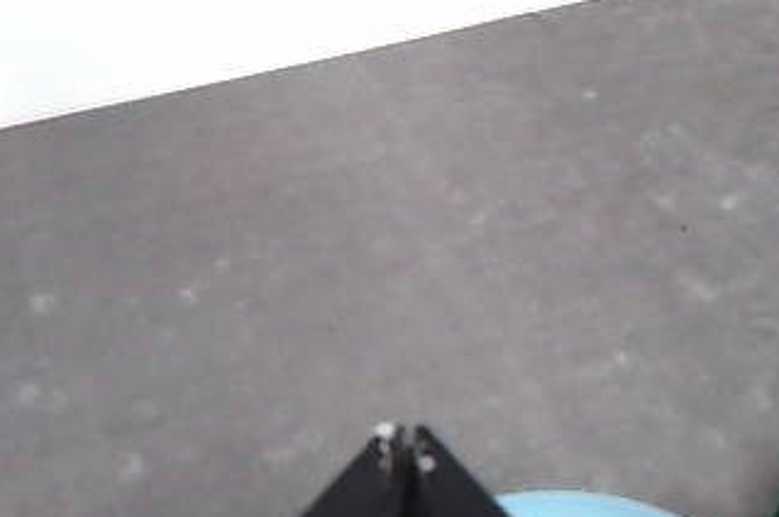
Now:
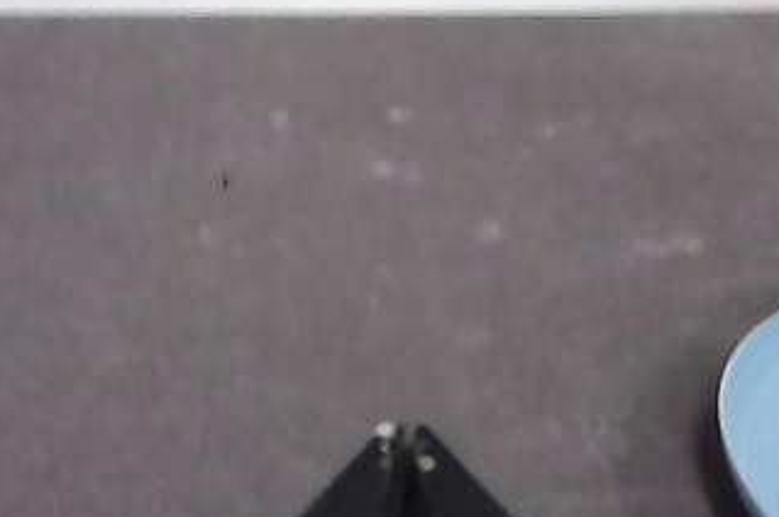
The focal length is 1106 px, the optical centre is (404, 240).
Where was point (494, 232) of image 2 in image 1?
[135, 468]
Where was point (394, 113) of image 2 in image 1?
[37, 301]
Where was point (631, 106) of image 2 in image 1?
[266, 234]
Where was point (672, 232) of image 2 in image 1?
[297, 425]
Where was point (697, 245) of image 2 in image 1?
[318, 437]
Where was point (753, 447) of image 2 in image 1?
out of view
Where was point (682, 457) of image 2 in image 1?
out of view
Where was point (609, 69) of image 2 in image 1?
[247, 177]
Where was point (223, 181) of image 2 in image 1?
out of view
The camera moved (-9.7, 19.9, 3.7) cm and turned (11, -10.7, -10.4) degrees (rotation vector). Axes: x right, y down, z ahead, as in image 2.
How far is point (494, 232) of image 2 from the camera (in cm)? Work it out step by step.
Match in image 1: (135, 468)
Lens distortion: small
With the camera's turn undone = (135, 468) rotated by (-11, 10.7, 10.4) degrees = (280, 653)
Disparity in y = 653 − 232 = 421 px
Pixels from centre = 653 − 240 = 413 px
Depth = (focal length × move down − pixels from centre × move ahead) / disparity = (1106 × 19.9 − 413 × 3.7) / 421 = (22009.4 − 1528.1) / 421 = 20481.3 / 421 = 48.6 cm
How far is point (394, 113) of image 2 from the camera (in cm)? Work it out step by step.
Match in image 1: (37, 301)
Lens distortion: small
With the camera's turn undone = (37, 301) rotated by (-11, 10.7, 10.4) degrees = (225, 462)
Disparity in y = 462 − 113 = 349 px
Pixels from centre = 462 − 240 = 222 px
Depth = (focal length × move down − pixels from centre × move ahead) / disparity = (1106 × 19.9 − 222 × 3.7) / 349 = (22009.4 − 821.4) / 349 = 21188 / 349 = 60.7 cm
